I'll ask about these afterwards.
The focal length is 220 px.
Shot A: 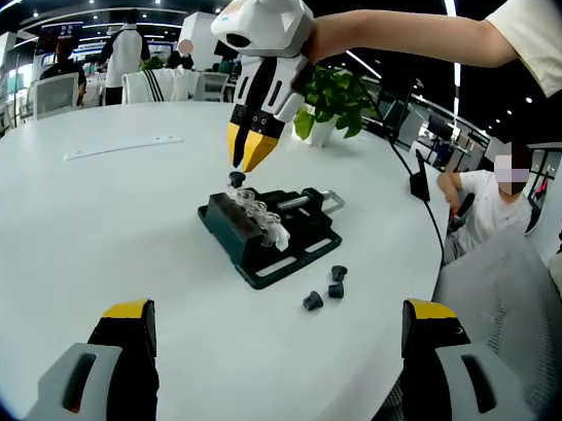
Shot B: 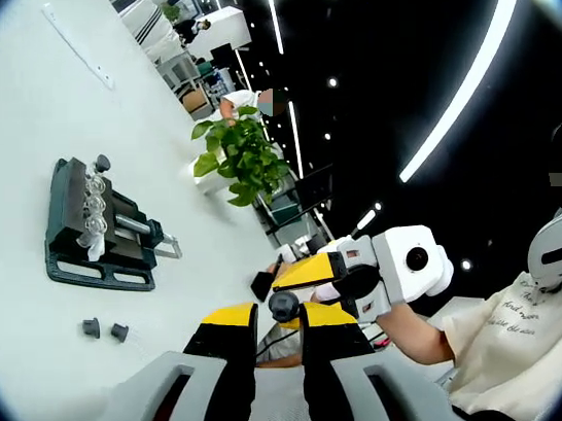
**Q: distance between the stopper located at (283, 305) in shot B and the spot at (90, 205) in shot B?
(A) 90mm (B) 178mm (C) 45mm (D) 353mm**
(B)

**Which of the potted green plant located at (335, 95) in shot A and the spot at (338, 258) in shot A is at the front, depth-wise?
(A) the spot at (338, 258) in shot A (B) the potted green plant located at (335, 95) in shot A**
(A)

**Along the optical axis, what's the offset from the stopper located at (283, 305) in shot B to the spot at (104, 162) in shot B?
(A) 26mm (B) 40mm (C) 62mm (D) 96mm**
(B)

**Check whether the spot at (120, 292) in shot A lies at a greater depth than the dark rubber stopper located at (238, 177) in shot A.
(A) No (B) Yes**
(A)

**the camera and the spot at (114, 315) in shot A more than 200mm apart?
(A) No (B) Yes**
(A)

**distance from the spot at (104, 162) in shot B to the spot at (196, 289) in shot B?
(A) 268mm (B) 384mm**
(A)

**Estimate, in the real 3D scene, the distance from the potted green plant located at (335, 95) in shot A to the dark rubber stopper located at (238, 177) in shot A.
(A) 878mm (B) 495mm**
(B)

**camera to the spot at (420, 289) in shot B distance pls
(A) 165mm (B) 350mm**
(A)

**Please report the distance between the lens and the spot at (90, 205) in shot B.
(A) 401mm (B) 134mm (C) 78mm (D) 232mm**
(B)

